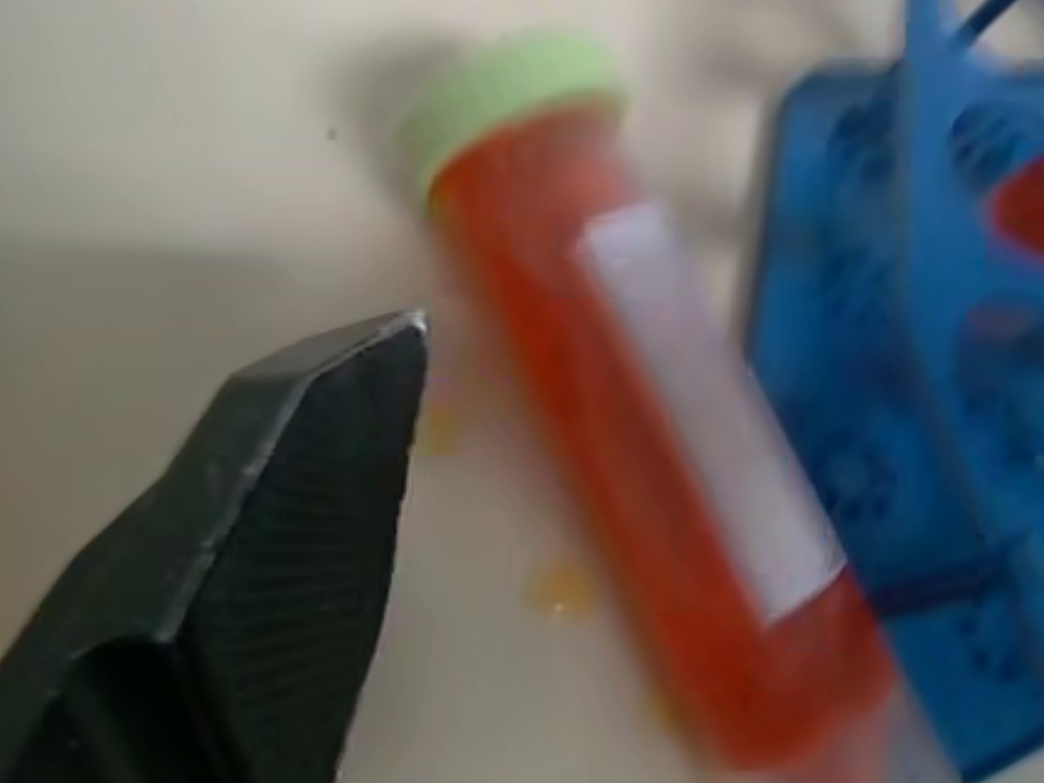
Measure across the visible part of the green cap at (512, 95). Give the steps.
True size ≈ 3.7 cm
Endpoints: (398, 149), (606, 52)
Size in pixels = √((606 − 398)² + (149 − 52)²) = 230 px
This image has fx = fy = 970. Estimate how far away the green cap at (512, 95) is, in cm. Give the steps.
Distance from the camera = focal length × true size ÷ size in pixels = 970 × 3.7 ÷ 230 = 15.6 cm
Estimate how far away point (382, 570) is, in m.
0.087
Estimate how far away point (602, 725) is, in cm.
12.8
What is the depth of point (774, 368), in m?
0.153
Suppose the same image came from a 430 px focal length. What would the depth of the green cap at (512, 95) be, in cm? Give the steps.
Distance from the camera = focal length × true size ÷ size in pixels = 430 × 3.7 ÷ 230 = 6.9 cm
